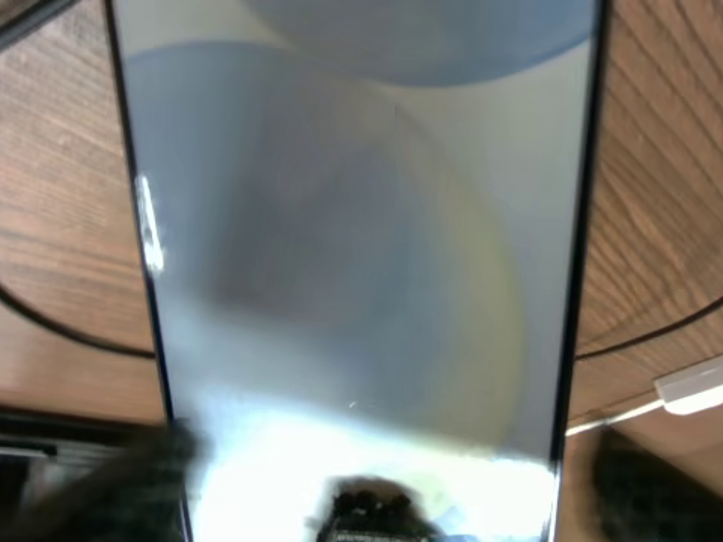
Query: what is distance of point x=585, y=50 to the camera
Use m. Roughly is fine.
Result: It's roughly 0.06 meters from the lens.
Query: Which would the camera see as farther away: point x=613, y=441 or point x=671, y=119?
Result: I think point x=671, y=119.
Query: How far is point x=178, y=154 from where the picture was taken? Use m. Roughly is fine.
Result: 0.07 meters from the camera.
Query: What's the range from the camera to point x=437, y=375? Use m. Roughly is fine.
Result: Point x=437, y=375 sits about 0.08 meters away.
